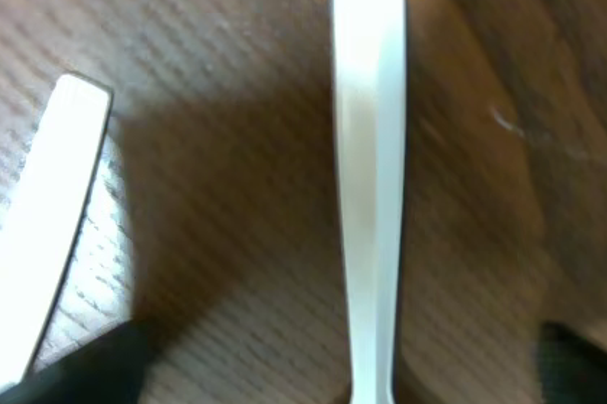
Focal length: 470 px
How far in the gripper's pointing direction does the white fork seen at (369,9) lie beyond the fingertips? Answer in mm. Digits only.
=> 9
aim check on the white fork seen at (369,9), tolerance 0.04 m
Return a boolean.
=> false
